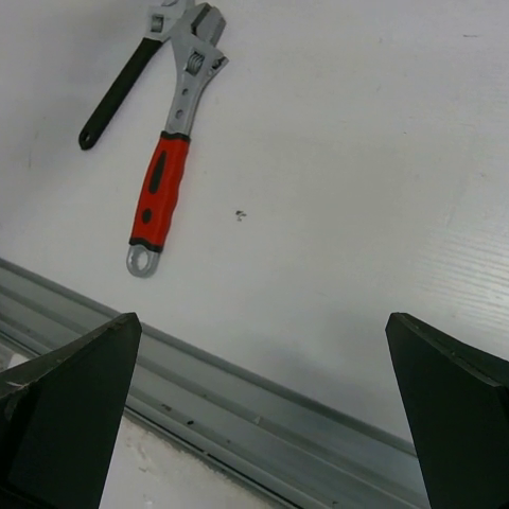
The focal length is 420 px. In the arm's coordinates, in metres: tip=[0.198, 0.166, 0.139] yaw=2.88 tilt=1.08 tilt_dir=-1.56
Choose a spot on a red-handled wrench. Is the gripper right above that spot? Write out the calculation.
Red-handled wrench: at (199, 60)
Going straight down, the gripper lands at: (367, 325)
Offset right in the image ≈ -0.133 m
Offset up in the image ≈ 0.234 m
Image right, in the arm's axes = (cos(yaw), sin(yaw)) = (cos(2.88), sin(2.88)) = (-0.966, 0.259)
Image up, in the arm's axes = (-sin(yaw), cos(yaw)) = (-0.259, -0.966)
Move = offset right × image right + offset up × image up = -0.133 × (-0.966, 0.259) + 0.234 × (-0.259, -0.966) = (0.068, -0.260) m
New position = tip + move = (0.198, 0.166) + (0.068, -0.260) = (0.266, -0.094) m
Length of the move = √(0.068² + (-0.260)²) = 0.269 m
Lined up (within 0.02 m)? 0.269 ≥ 0.02, so no
